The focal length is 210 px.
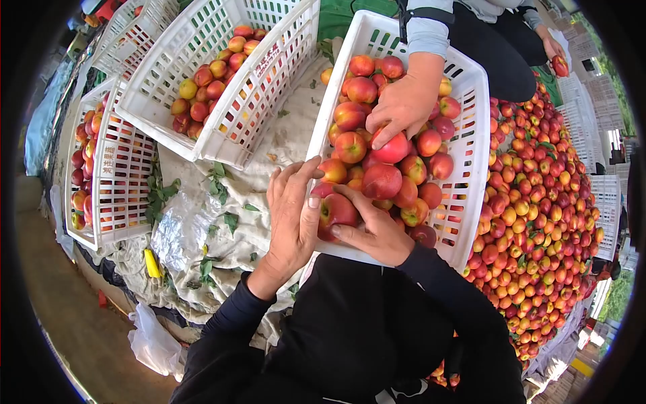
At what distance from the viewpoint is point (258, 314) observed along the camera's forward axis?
0.27m

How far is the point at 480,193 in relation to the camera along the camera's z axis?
1.103 ft

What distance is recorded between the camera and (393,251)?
0.816 ft

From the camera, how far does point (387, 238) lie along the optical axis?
256 millimetres

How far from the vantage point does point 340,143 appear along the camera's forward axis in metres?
0.40

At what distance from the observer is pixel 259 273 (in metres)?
0.26

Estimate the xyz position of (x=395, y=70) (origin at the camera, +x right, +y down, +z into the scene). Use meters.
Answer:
(0.157, -0.310, 0.404)

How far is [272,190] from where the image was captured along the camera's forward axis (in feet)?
0.92

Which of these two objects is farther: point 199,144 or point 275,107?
point 275,107

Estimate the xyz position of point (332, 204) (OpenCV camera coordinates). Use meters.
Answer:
(0.004, 0.006, 0.290)

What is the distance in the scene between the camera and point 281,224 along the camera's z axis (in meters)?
0.25

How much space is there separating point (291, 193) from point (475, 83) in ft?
1.71

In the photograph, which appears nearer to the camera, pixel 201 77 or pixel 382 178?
pixel 382 178

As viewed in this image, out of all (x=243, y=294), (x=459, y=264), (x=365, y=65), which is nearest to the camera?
(x=243, y=294)

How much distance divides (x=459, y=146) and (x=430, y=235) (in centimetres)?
23.6

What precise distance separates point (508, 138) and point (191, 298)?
4.833 ft

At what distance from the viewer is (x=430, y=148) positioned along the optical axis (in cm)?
42.4

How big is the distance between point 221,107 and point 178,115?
33.5cm

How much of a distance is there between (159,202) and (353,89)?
69.6cm

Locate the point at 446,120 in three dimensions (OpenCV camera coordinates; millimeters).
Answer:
(295, -200, 429)

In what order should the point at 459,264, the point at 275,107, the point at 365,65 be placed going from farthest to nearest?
1. the point at 275,107
2. the point at 365,65
3. the point at 459,264

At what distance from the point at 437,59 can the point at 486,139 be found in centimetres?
21.6

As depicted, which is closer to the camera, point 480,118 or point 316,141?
point 316,141
